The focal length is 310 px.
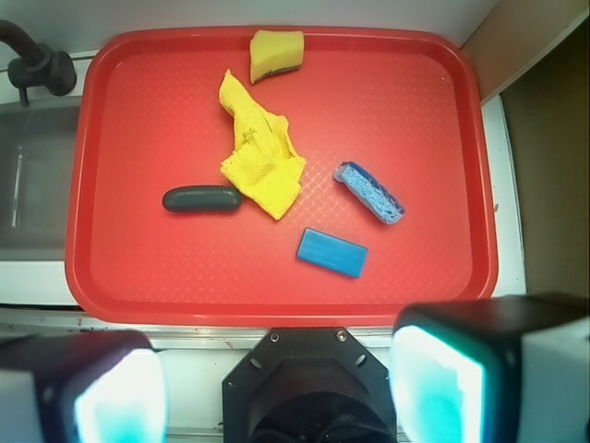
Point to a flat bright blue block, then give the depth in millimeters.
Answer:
(332, 252), 282 millimeters

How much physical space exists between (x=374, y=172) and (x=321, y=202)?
62 mm

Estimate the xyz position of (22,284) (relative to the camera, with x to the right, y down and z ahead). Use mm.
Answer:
(-269, 62, 269)

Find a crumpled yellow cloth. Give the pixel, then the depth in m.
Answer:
(259, 154), 0.255 m

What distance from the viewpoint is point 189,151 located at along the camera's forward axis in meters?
0.29

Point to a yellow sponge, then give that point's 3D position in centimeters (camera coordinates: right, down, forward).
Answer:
[275,53], at (-1.9, -16.5, 29.6)

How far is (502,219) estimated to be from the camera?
313 mm

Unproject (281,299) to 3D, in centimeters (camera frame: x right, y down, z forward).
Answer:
(-1.3, 7.3, 28.6)

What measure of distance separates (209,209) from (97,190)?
0.378 ft

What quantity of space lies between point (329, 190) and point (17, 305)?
1.084ft

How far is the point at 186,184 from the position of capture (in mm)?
290

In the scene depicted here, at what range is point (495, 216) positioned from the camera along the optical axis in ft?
1.03

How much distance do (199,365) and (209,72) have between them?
11.38 inches

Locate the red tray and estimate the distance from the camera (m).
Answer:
(165, 277), 0.279 m

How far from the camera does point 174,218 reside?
0.937 ft

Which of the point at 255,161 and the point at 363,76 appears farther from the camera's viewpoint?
the point at 363,76

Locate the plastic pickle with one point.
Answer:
[203, 198]

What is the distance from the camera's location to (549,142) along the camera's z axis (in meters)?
0.28

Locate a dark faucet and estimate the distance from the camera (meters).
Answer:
[38, 65], 0.251 meters

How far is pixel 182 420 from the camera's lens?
0.867 feet

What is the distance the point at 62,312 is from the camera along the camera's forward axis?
0.27m
